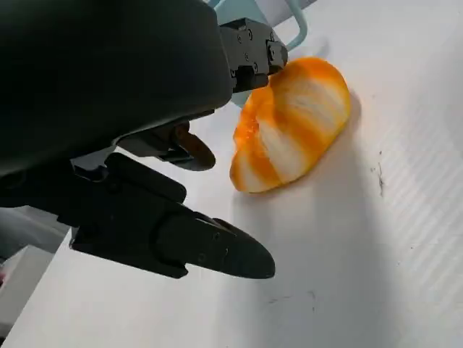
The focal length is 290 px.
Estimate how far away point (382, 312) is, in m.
0.112
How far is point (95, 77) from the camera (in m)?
0.058
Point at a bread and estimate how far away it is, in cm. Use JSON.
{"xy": [293, 125], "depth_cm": 17.2}
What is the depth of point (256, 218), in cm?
19.7
